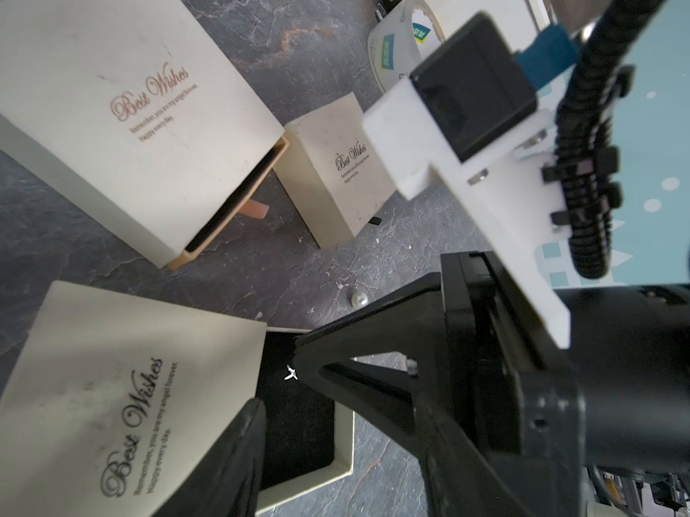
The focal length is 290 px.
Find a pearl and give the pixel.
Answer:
[358, 299]

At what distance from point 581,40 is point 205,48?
0.153 metres

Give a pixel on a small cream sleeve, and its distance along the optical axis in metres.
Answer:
(123, 381), 0.098 metres

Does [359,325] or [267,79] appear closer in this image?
[359,325]

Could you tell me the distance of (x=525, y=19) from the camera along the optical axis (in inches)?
14.16

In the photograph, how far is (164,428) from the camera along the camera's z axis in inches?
4.13

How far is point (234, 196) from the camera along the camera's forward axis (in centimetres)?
14.5

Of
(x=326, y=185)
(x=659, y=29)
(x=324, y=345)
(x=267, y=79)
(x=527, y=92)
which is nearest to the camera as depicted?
(x=527, y=92)

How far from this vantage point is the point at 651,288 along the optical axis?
4.16 inches

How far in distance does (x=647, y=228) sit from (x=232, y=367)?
0.702 metres

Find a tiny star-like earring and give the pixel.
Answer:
(291, 372)

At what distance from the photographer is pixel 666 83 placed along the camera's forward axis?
0.463 meters

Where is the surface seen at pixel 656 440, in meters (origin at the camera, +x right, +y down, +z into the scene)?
(0.091, 0.050, 0.088)

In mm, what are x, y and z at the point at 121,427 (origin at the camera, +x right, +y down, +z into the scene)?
(-75, 53, 96)

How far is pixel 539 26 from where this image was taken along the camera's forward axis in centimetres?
36.4

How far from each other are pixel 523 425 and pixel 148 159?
0.153 metres

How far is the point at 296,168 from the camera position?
186 mm

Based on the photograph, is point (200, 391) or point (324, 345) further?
point (324, 345)

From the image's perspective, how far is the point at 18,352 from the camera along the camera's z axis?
10.6 cm

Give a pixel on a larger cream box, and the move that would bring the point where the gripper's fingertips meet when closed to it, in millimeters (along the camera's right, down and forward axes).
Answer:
(100, 111), offset (-90, -100, 9)

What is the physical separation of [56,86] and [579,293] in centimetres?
20.1
